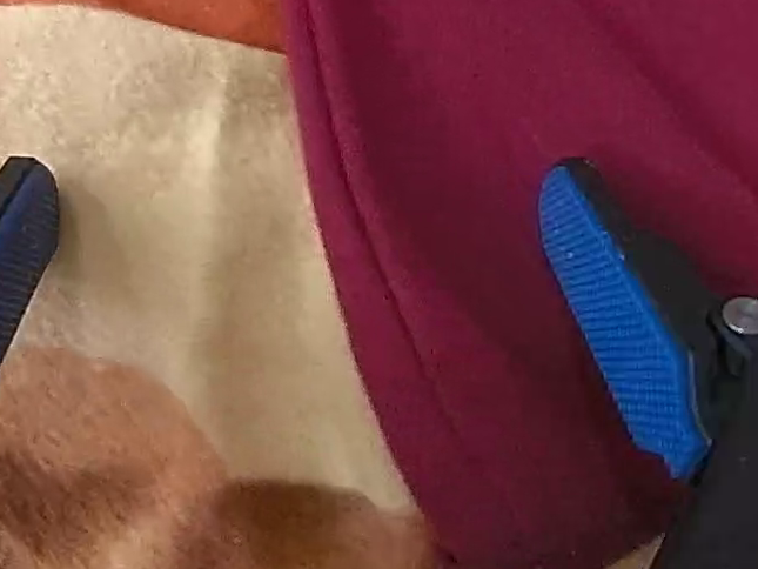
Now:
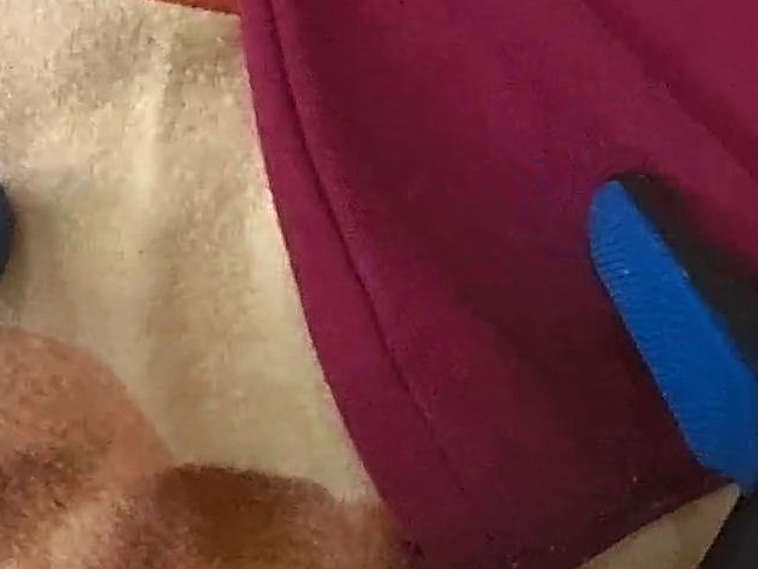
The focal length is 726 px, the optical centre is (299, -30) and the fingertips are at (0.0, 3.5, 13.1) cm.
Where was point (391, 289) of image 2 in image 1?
[423, 310]
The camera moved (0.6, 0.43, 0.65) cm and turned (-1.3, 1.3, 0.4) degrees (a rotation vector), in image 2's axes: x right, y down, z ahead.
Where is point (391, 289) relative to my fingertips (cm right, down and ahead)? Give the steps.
Same point in image 1: (423, 310)
Lens distortion: too large to triangulate
Estimated depth ~ 10.1 cm
Right of the camera ~ 1.4 cm
Down from the camera ~ 4.8 cm
Offset = (right, down, depth) - fingertips = (1.4, 4.8, 10.1) - (0.0, 3.5, 13.1) = (1.4, 1.3, -3.0) cm
If I closed now, would that point be between the fingertips? maybe
